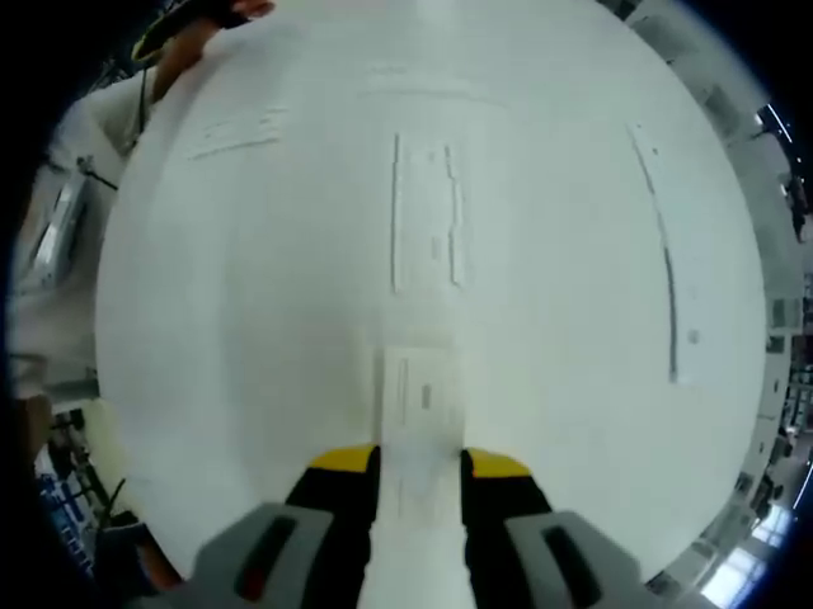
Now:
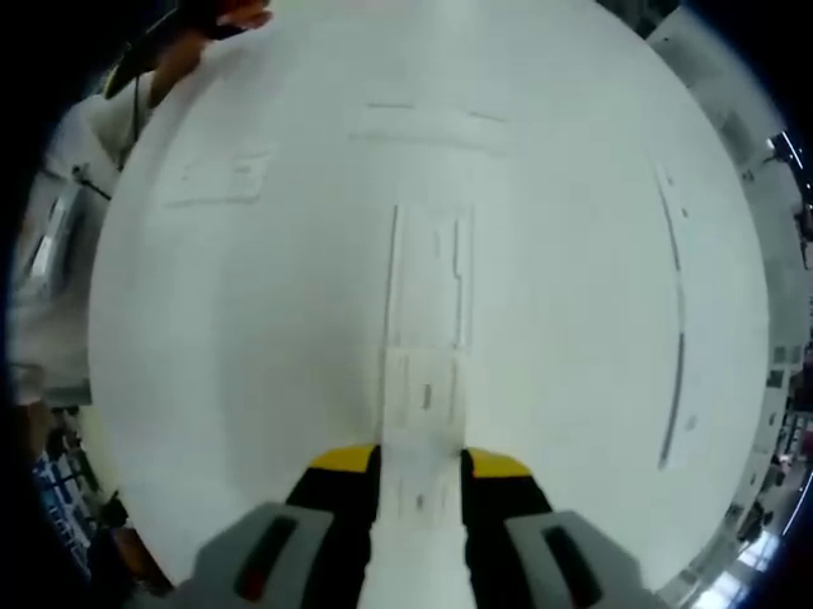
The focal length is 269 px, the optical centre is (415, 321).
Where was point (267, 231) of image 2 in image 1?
[288, 160]
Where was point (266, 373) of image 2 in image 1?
[283, 271]
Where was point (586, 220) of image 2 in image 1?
[557, 146]
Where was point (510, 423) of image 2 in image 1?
[514, 305]
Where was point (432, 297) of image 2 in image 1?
[432, 195]
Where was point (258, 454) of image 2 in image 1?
[269, 359]
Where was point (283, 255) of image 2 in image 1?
[303, 175]
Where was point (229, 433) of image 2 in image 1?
[240, 342]
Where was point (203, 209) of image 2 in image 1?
[227, 154]
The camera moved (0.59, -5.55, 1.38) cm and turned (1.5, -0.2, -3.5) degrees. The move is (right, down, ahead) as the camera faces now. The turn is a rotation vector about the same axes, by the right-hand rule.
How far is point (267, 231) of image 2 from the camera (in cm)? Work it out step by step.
Match in image 1: (288, 160)
Lens distortion: too large to triangulate
Depth ≈ 12.4 cm
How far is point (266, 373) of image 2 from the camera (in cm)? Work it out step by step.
Match in image 1: (283, 271)
Lens distortion: too large to triangulate
Depth ≈ 12.1 cm
